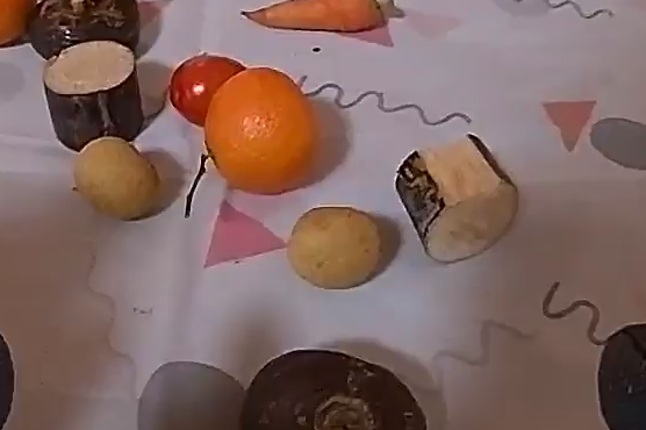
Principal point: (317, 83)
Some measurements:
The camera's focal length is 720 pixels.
Please provide the camera-relative position of the small potato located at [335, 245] as an (x, y, z) triple in millimetres, using the convention x right, y down, z forward.
[9, 36, 198]
